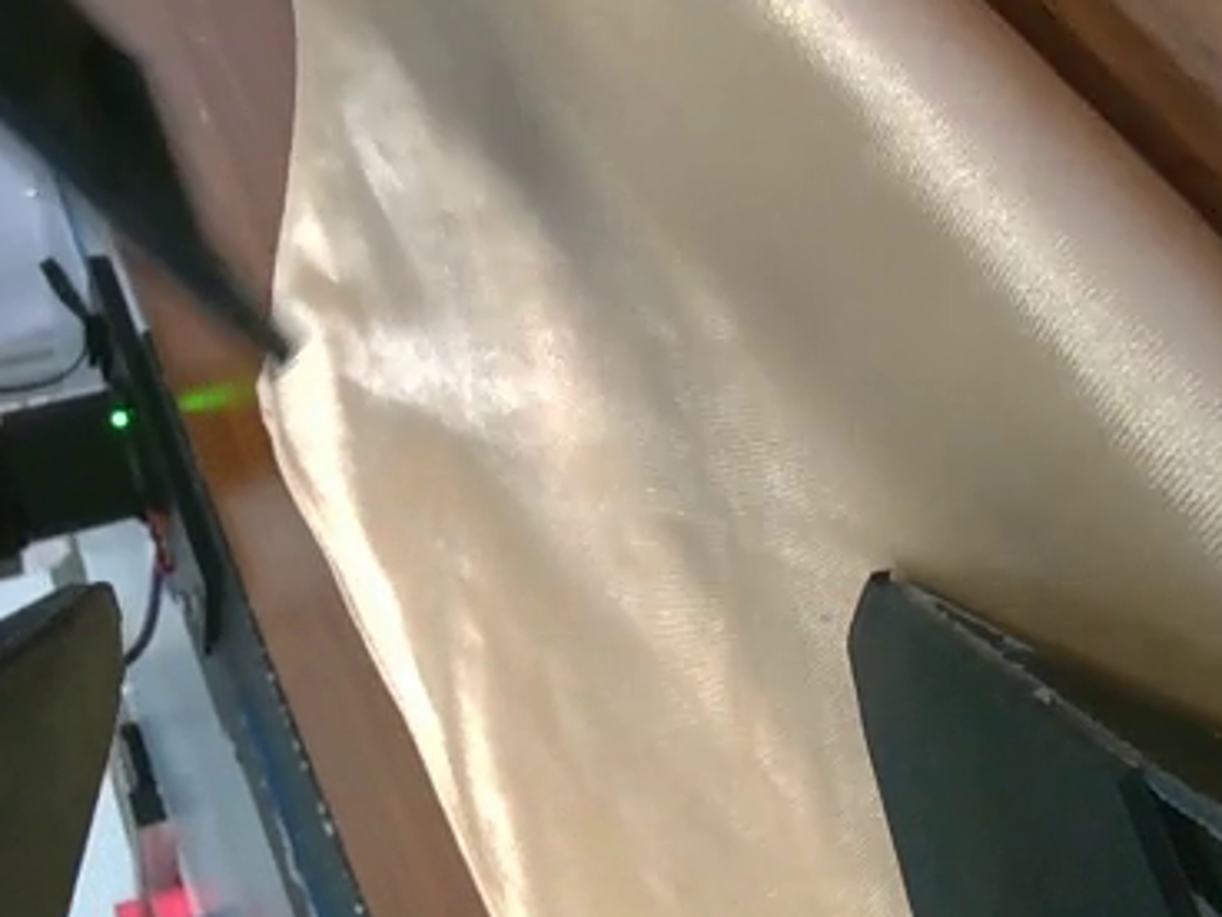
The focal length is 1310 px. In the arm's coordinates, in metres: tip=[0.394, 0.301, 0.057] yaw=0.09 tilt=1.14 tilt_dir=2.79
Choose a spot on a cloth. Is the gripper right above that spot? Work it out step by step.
Cloth: pixel (718, 287)
Spot straight below the gripper: (777, 516)
Offset right in the picture ≈ -0.015 m
Offset up in the picture ≈ 0.026 m
Picture right, in the arm's axes = (cos(yaw), sin(yaw)) = (cos(0.09), sin(0.09)) = (0.996, 0.090)
Picture up, in the arm's axes = (-sin(yaw), cos(yaw)) = (-0.090, 0.996)
Move = offset right * picture right + offset up * picture up = -0.015 * (0.996, 0.090) + 0.026 * (-0.090, 0.996) = (-0.017, 0.025) m
Target = tip + move = (0.394, 0.301) + (-0.017, 0.025) = (0.377, 0.326) m
Length of the move = sqrt((-0.017)^2 + 0.025^2) = 0.030 m
Lined up (within 0.02 m)? 0.030 >= 0.02, so no
